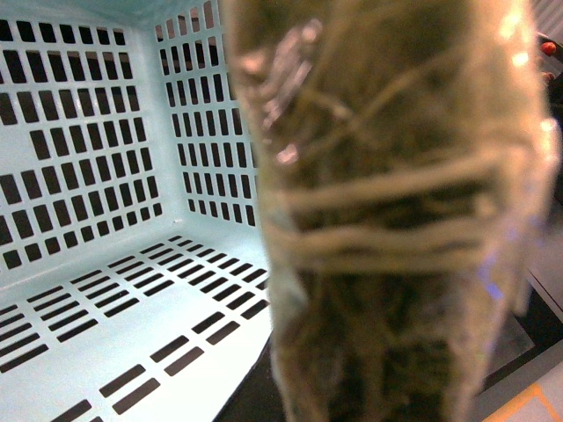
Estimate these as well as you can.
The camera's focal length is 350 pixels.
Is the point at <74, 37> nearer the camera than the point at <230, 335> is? No.
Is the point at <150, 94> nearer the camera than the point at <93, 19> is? No.
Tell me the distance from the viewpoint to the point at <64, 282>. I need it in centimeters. 28.6cm.
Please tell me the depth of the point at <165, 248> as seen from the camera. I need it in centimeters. 32.7cm.
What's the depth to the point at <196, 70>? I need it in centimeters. 29.9cm.
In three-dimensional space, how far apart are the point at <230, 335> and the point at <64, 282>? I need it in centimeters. 15.9cm.
